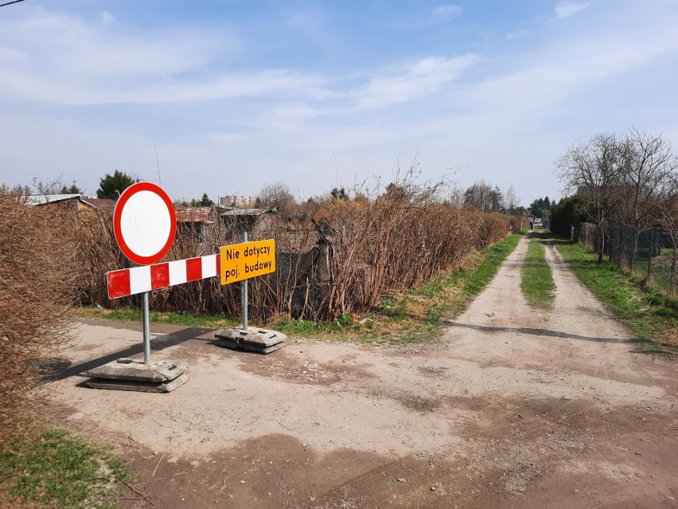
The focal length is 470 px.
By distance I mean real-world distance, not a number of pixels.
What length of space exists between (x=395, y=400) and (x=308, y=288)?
145 inches

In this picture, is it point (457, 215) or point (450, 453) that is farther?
point (457, 215)

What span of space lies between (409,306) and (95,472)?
706 cm

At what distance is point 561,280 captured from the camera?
16438 millimetres

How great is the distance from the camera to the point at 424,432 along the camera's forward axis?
4.20 meters

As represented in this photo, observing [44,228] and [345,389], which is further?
[345,389]

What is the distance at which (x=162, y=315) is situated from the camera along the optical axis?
870 cm

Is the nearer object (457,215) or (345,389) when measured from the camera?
(345,389)

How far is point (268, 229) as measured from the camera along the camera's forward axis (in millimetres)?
8570

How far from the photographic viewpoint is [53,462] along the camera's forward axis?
333 centimetres

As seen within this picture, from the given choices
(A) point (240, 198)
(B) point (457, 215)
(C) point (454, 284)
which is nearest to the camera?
(A) point (240, 198)

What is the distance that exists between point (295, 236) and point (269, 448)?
5.29 meters

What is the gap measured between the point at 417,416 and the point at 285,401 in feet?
4.36

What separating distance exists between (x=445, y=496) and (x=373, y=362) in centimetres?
293

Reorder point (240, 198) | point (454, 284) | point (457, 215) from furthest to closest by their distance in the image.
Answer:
point (457, 215) → point (454, 284) → point (240, 198)

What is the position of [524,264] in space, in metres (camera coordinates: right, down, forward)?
(9.04, 0.46, 22.73)

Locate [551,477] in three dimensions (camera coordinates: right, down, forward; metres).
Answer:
(1.60, 1.68, 3.52)

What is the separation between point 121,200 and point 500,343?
584 cm

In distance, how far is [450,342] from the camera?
742 centimetres

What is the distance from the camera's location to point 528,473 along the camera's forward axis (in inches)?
140

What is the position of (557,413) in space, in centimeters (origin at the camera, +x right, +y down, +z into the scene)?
(218, 159, 466)

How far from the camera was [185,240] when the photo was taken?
30.5ft

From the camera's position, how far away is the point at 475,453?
384 cm
